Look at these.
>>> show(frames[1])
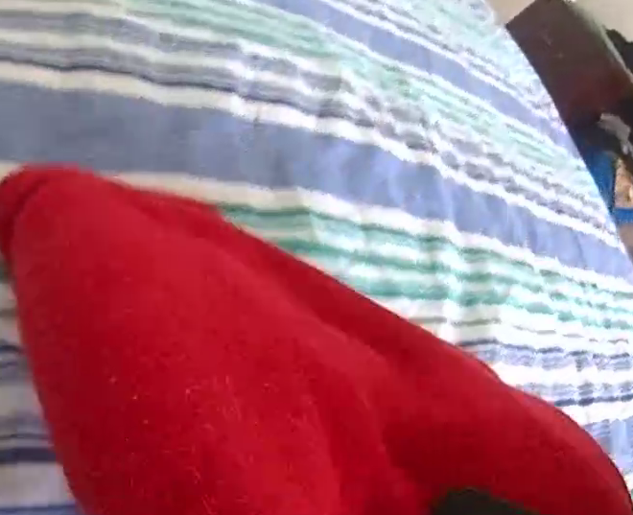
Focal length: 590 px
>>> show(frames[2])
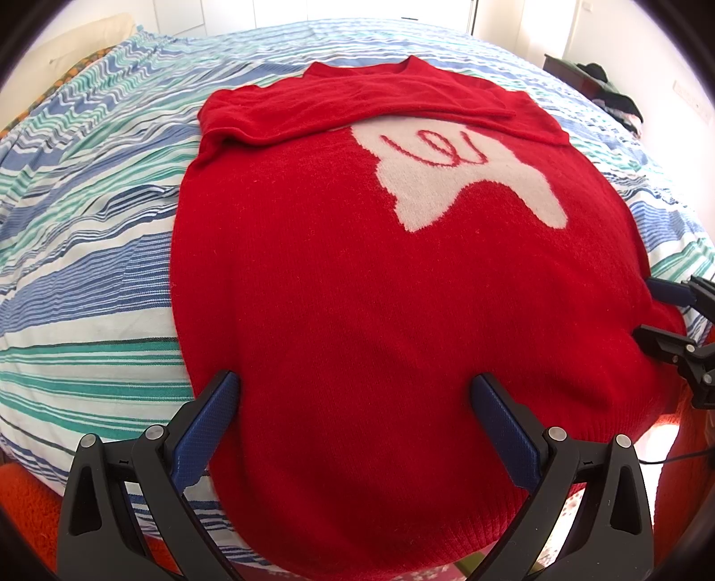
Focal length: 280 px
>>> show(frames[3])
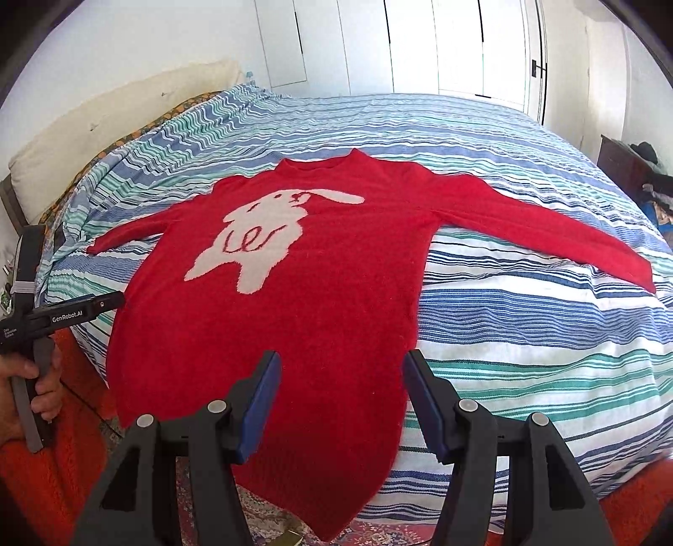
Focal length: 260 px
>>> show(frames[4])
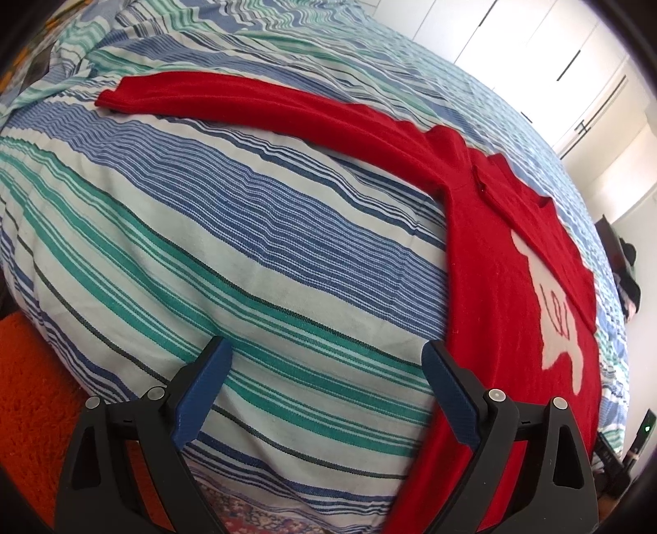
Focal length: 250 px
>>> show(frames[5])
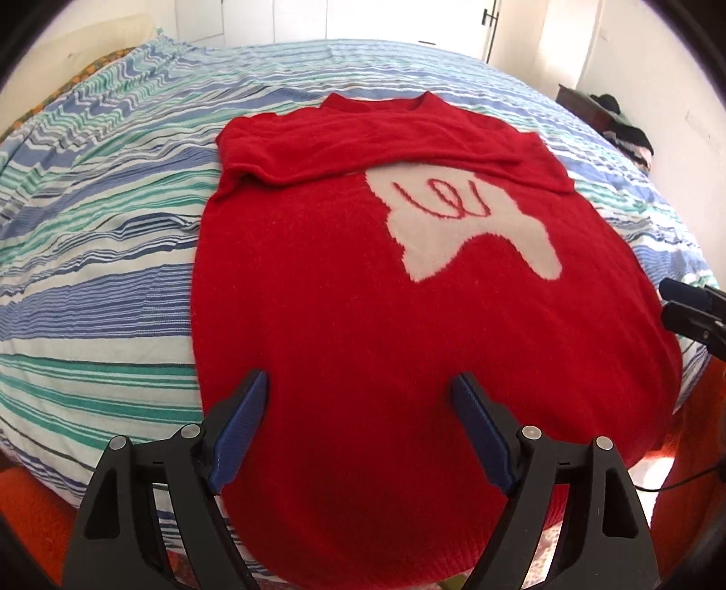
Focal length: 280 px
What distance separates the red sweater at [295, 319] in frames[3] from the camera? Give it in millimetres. Roughly 185 mm
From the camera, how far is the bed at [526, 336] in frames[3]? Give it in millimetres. Roughly 151 mm
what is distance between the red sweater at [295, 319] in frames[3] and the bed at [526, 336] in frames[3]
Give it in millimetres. Roughly 172 mm
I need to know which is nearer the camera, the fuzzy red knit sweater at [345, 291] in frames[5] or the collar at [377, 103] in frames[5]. The fuzzy red knit sweater
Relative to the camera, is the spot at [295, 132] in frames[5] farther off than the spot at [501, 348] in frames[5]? Yes
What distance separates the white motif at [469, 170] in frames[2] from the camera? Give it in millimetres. Roughly 143 mm
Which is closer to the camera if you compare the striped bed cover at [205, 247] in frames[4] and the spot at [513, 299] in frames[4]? The striped bed cover at [205, 247] in frames[4]
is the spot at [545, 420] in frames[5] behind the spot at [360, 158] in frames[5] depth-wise No
